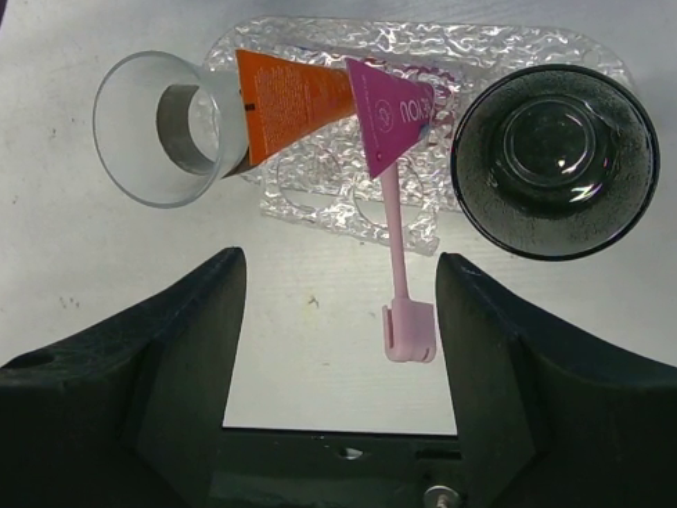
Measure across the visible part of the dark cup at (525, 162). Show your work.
True size ≈ 8.1 cm
Edges: (452, 162), (658, 162)
Size in the image = 658 - 452 = 206 px
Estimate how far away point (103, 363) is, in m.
0.07
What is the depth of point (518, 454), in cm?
7.8
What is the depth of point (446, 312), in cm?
13.2
